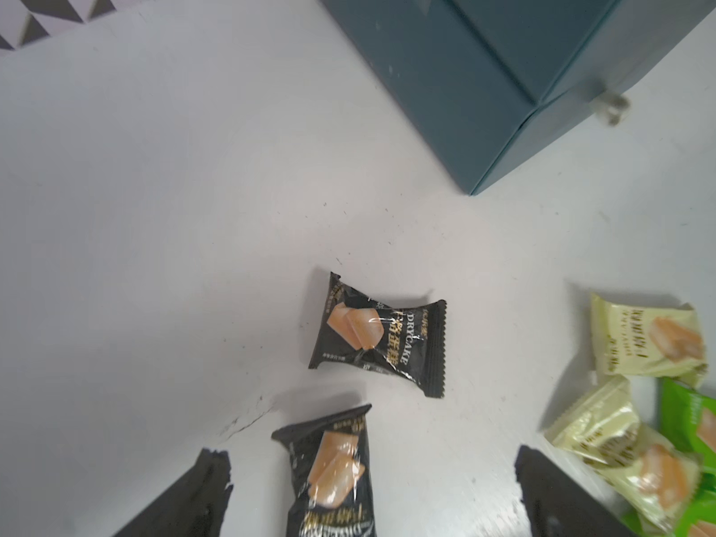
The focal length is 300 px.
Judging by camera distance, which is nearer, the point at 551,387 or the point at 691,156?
the point at 551,387

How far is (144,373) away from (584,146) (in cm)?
36.5

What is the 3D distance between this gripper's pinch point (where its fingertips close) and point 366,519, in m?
0.092

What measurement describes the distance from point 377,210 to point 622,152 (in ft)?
0.716

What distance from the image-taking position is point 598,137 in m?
0.263

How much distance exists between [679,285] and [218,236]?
0.346 m

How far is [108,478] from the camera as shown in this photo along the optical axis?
6.38 inches

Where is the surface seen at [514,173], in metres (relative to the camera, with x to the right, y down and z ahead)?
(0.125, -0.070, 0.246)

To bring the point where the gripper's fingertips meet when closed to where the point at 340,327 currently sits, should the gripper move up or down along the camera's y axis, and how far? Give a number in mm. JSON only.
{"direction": "up", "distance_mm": 20}

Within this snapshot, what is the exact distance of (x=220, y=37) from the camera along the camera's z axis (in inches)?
10.14

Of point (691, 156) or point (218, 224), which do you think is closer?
point (218, 224)

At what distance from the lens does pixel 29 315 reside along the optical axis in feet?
0.599

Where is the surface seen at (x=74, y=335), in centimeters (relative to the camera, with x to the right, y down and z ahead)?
(-17.6, 3.9, 18.2)

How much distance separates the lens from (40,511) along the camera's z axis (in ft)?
0.508

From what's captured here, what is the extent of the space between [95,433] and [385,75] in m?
0.298

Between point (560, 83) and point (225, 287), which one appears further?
point (225, 287)

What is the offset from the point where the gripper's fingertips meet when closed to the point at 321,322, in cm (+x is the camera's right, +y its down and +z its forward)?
(-2.1, -2.3, 9.3)

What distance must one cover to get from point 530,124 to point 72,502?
1.038ft

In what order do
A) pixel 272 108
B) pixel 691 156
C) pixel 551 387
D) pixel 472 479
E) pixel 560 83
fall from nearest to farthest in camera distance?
pixel 560 83, pixel 472 479, pixel 551 387, pixel 272 108, pixel 691 156

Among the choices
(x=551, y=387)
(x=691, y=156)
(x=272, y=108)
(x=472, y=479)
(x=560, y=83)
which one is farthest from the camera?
(x=691, y=156)

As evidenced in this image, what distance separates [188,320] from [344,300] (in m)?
0.103

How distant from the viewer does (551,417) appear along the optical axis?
19.6 centimetres

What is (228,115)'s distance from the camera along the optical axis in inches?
9.34

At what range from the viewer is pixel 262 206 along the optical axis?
0.218m

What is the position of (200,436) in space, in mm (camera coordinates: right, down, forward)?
(-94, 94, 172)

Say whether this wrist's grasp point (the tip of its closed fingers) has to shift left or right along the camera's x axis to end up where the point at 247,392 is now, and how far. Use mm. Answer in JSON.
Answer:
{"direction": "left", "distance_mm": 67}

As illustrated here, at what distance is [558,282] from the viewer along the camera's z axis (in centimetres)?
22.4
